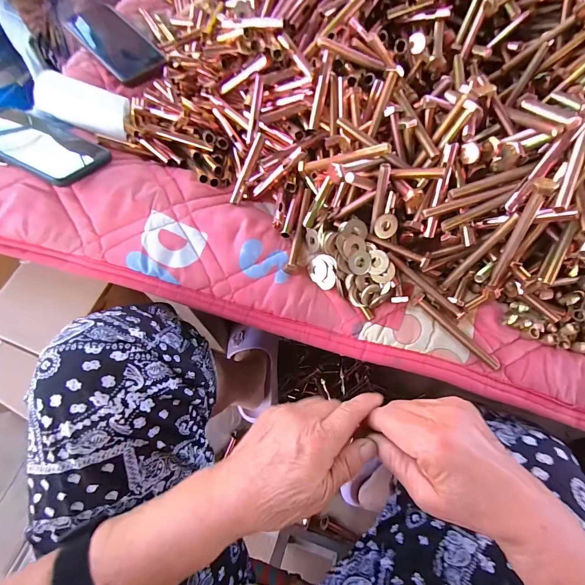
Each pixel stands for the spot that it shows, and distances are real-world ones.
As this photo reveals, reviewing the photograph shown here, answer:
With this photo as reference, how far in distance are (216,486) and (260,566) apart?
0.969 feet

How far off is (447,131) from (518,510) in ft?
0.98

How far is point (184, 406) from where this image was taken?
31.3cm

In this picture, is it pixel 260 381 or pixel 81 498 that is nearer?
pixel 81 498

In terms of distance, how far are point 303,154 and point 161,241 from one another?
181 mm

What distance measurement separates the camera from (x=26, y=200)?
0.35m

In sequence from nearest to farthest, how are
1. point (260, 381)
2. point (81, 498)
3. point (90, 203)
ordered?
point (81, 498) < point (90, 203) < point (260, 381)

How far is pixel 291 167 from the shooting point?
36.6cm

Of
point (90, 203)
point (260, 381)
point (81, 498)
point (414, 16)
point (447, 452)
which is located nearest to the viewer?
point (447, 452)

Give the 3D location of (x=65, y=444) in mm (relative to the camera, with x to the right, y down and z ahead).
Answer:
(-173, 116, 242)

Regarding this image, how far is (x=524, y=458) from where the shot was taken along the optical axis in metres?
0.28

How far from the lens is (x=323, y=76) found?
0.35m

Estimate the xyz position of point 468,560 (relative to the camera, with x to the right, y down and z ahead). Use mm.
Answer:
(154, 234, 265)

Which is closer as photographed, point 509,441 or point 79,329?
point 79,329

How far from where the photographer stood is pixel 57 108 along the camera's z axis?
41.0cm

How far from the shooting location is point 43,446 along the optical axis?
0.24m

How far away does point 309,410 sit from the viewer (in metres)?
0.24

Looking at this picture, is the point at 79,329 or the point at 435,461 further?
the point at 79,329

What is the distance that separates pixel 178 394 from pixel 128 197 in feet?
0.73

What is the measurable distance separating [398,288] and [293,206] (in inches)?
5.81

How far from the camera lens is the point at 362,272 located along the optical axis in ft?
1.07

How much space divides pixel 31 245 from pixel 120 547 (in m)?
0.32

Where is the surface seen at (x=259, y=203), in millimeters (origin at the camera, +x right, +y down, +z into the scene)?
(-39, -106, 389)
